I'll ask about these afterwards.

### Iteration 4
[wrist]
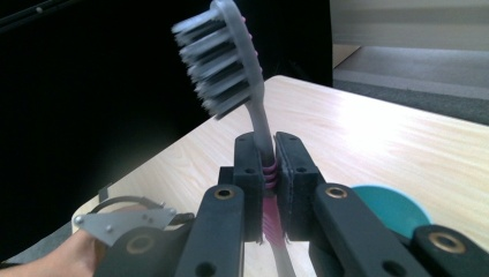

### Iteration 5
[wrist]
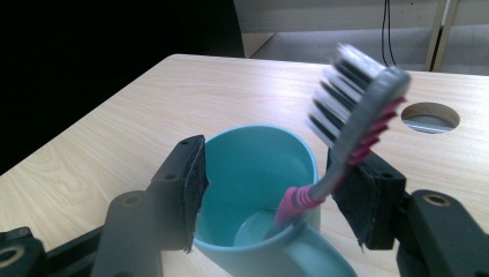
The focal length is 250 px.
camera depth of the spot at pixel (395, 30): 163.8 cm
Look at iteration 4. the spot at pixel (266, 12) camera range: 133.9 cm
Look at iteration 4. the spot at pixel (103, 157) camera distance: 115.7 cm
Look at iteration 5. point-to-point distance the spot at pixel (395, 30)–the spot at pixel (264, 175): 188.9 cm
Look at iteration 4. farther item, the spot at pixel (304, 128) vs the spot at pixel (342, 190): the spot at pixel (304, 128)
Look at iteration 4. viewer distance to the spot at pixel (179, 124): 122.1 cm
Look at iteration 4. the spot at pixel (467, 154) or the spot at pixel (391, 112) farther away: the spot at pixel (391, 112)
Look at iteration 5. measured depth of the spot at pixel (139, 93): 51.3 cm
